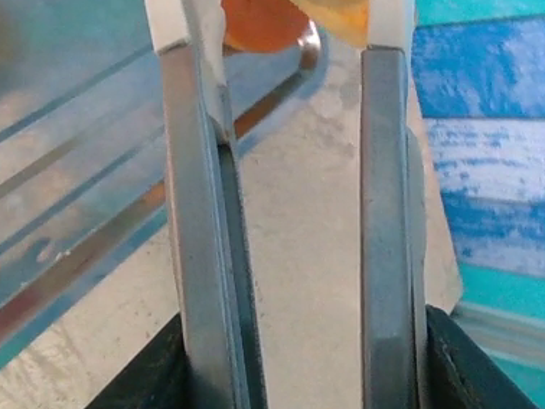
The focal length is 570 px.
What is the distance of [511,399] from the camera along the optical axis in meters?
0.07

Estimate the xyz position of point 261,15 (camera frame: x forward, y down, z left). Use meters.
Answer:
(0.312, -0.107, 0.006)

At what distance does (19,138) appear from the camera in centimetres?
26.8

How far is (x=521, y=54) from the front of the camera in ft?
1.51

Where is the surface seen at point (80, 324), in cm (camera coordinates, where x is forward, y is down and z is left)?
(30.6, 6.2, 10.0)

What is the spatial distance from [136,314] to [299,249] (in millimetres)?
140

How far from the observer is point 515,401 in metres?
0.07

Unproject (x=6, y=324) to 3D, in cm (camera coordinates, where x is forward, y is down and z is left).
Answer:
(27.7, 5.6, 12.4)

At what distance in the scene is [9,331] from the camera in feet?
0.91

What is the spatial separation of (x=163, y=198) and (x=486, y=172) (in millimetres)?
357

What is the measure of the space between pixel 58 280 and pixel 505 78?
1.293 ft

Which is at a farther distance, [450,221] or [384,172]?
[450,221]

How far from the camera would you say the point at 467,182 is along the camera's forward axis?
57.4 centimetres

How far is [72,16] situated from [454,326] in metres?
0.26

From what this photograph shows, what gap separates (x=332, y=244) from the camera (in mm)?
457

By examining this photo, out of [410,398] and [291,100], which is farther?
[291,100]

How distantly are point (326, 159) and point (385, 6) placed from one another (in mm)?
346

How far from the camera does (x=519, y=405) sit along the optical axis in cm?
6.5

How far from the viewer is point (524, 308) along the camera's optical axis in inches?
24.73

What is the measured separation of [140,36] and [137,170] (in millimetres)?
74

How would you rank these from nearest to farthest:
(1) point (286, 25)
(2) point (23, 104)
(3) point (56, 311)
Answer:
(2) point (23, 104) → (3) point (56, 311) → (1) point (286, 25)

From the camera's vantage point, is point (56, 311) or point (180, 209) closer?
point (180, 209)

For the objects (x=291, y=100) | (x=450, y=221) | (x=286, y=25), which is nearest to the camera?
(x=286, y=25)
